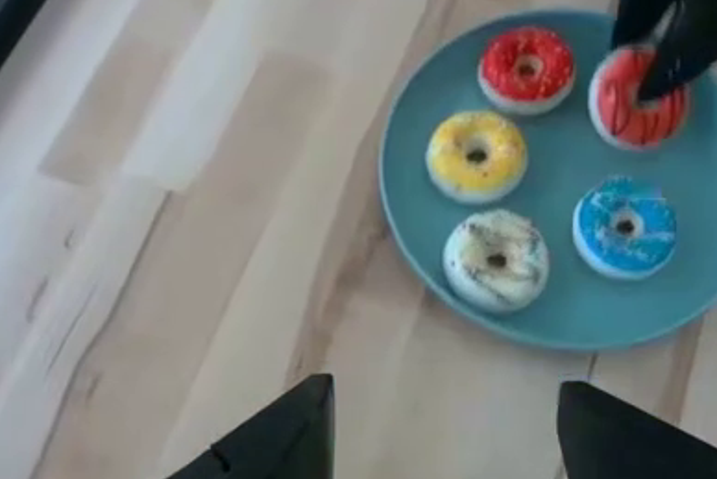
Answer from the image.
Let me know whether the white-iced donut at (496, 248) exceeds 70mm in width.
no
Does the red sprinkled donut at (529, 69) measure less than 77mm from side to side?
yes
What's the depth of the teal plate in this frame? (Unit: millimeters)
approx. 281mm
